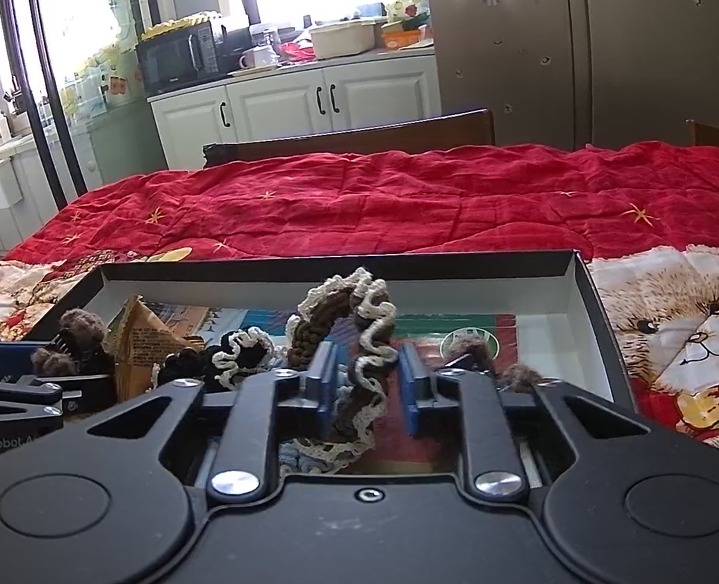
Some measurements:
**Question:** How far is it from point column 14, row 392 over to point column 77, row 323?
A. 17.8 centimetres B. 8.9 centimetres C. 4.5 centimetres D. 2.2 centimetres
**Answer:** B.

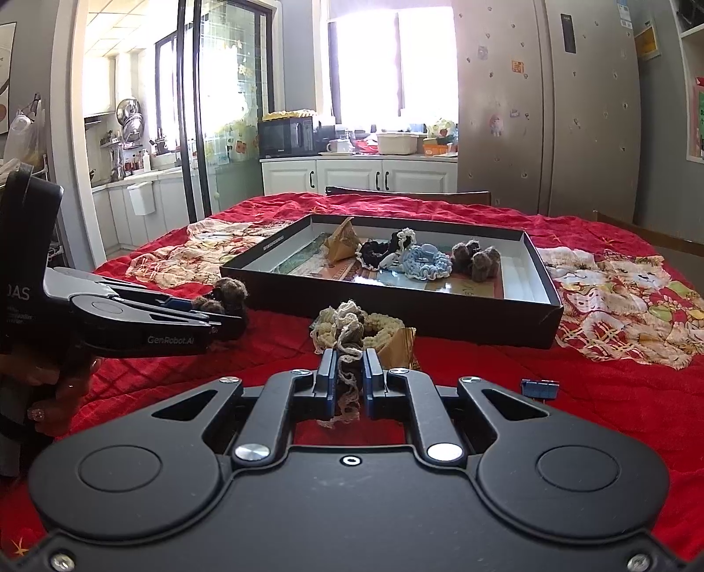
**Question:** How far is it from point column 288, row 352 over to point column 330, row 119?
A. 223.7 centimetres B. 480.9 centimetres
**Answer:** A.

